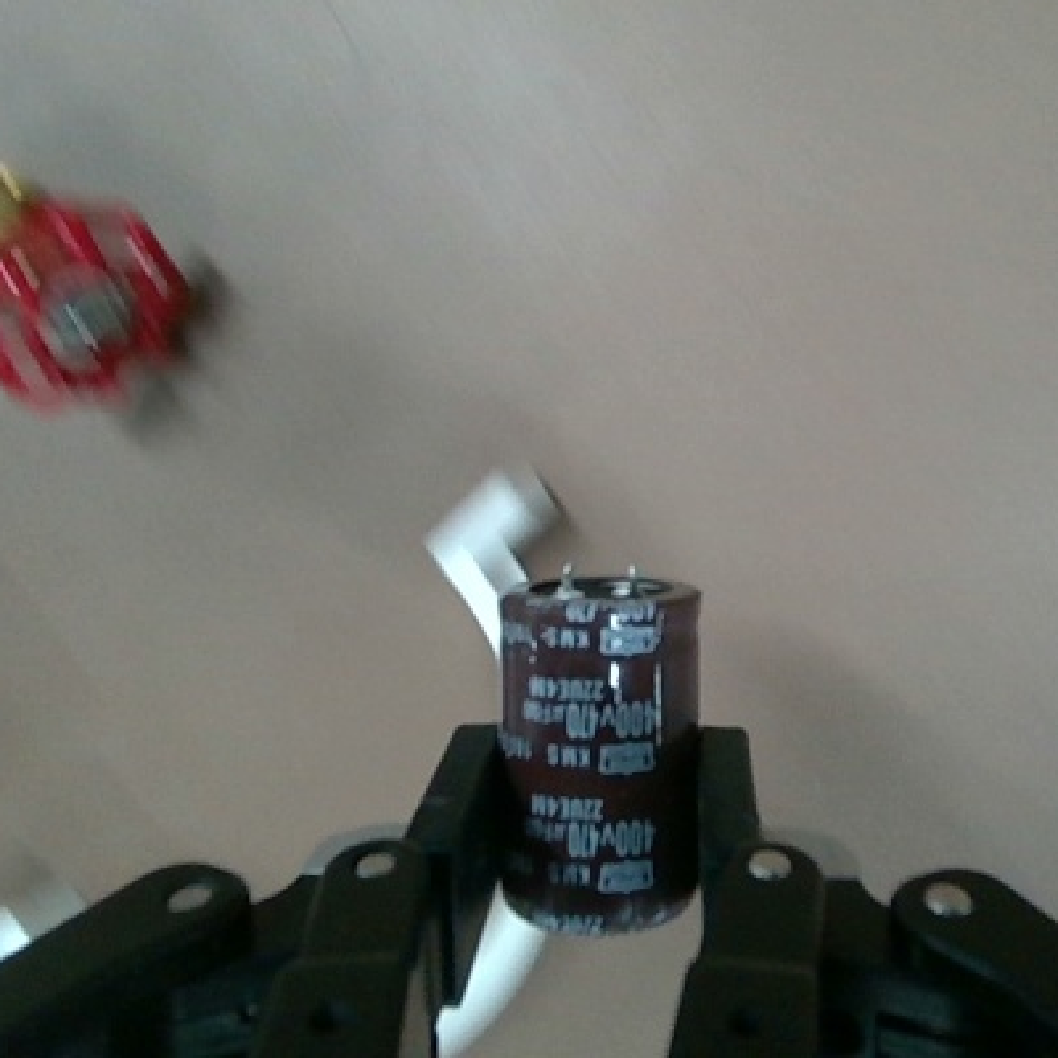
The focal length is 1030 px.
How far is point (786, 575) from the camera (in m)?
0.253
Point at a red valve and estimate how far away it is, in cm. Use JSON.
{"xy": [62, 308], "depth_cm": 23.2}
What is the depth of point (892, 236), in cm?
24.7
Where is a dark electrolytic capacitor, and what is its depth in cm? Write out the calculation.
Position in the image: (599, 749)
Endpoints: (503, 751), (696, 751)
Size in the image = 696 − 503 = 193 px
Real size ≈ 2.8 cm
Depth = focal length × real size ÷ size in the image = 1030 × 2.8 ÷ 193 = 14.9 cm
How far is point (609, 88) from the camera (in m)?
0.255
